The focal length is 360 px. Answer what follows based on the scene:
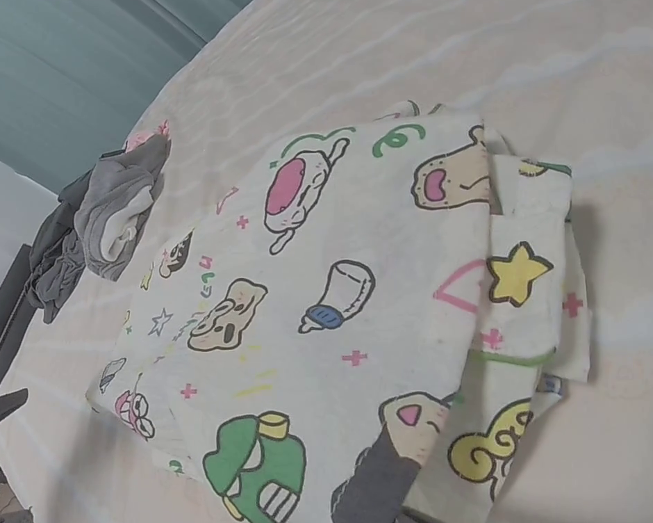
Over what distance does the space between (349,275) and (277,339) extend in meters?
0.039

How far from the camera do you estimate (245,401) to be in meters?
0.132

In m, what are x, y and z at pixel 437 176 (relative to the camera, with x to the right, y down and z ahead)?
(0.043, -0.032, 0.142)

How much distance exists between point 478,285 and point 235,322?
108mm

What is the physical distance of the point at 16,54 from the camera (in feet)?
4.145

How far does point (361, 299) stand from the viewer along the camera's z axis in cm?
14.0

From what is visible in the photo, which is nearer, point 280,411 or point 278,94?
point 280,411

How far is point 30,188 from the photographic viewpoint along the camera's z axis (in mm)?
1945

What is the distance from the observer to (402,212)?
14.4 cm

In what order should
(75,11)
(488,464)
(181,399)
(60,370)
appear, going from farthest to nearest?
1. (75,11)
2. (60,370)
3. (181,399)
4. (488,464)

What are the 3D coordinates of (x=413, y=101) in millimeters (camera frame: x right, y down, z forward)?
(66, -113, 262)

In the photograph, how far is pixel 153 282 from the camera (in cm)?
24.5

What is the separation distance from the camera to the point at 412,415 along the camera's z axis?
10.4cm

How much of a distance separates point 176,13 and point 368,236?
5.393 ft

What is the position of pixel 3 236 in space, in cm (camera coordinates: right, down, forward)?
(-207.0, -27.7, 174.9)

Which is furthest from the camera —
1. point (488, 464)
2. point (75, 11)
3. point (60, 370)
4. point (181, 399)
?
point (75, 11)

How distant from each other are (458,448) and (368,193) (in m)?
0.099

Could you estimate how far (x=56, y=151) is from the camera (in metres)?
1.794

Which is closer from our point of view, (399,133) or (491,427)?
(491,427)

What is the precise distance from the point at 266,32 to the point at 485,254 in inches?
29.30

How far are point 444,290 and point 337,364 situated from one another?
44 millimetres

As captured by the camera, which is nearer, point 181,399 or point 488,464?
point 488,464

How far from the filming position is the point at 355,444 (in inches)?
4.10
